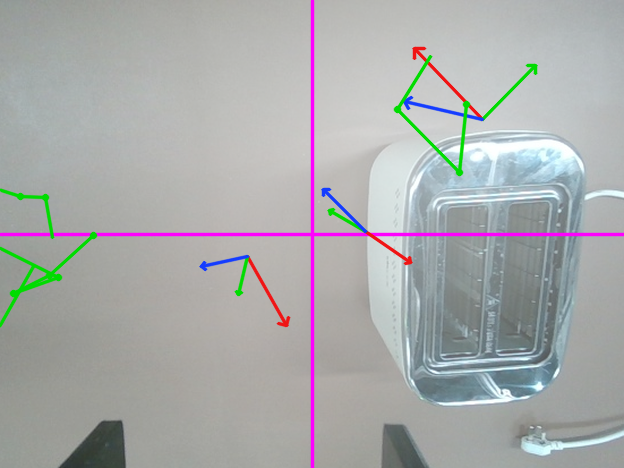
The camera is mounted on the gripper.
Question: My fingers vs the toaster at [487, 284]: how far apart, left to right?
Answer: 0.189 m right, roughly.

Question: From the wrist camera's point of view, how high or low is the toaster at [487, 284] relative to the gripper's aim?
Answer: Estimate: 0.025 m up.

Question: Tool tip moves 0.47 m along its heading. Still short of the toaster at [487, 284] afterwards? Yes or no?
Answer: no

